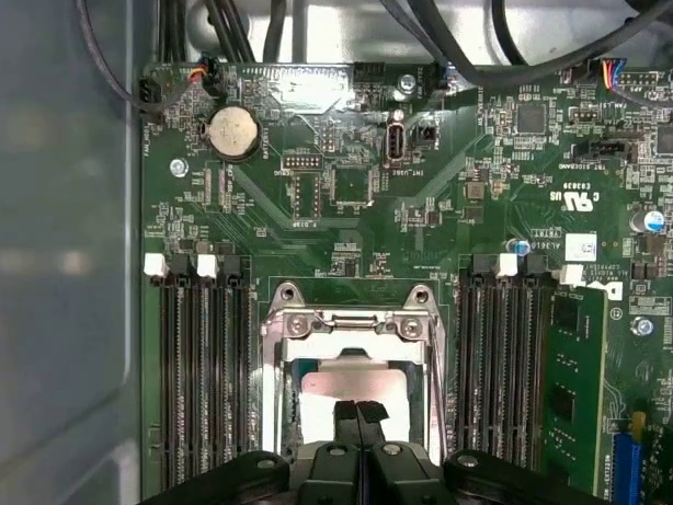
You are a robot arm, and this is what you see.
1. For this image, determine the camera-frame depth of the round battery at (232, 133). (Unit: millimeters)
approx. 175 mm
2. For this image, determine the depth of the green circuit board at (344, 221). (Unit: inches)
approx. 7.2 in
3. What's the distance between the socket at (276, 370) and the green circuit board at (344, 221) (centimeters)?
approx. 6.9 cm
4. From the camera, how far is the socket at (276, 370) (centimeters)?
approx. 18.2 cm
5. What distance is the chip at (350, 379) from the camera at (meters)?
approx. 0.175 m
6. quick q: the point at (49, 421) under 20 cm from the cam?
yes
